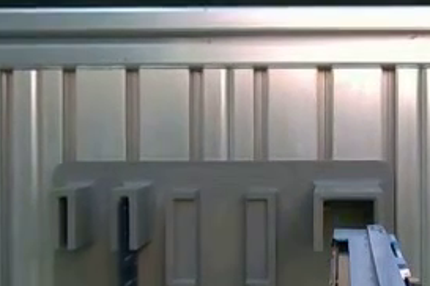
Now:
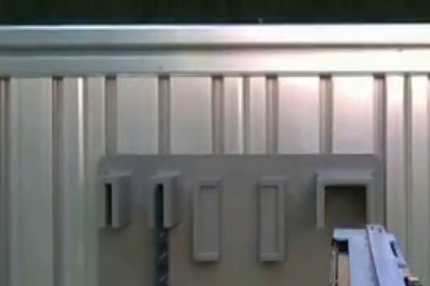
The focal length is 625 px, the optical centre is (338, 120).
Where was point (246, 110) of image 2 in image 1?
[230, 109]
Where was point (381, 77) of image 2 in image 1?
[391, 70]
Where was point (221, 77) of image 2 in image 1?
[200, 70]
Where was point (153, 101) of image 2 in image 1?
[120, 98]
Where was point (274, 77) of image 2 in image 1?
[264, 69]
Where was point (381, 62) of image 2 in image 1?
[391, 51]
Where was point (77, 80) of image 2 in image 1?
[30, 74]
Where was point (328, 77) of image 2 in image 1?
[328, 69]
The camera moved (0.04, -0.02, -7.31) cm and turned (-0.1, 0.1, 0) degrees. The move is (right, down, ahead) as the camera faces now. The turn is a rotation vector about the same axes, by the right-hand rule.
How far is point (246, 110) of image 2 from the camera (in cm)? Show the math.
In image 1: (230, 109)
Lens distortion: small
With the camera's turn undone = (230, 109) rotated by (0.1, -0.1, 0) degrees = (229, 108)
Disparity in x = 229 - 246 = -17 px
Pixels from centre = 229 - 338 = -109 px
Depth = (focal length · move right - pixels from centre · move ahead) / disparity = (625 · 0.04 - (-109) · (-7.31)) / (-17) = (25 - 796.79) / (-17) = -771.79 / (-17) = 45.4 cm
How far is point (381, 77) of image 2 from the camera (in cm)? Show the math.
In image 1: (391, 70)
Lens distortion: small
With the camera's turn undone = (391, 70) rotated by (0.1, -0.1, 0) degrees = (390, 69)
Disparity in x = 390 - 381 = 9 px, too small to triangulate
Depth by eye ≈ 45.9 cm
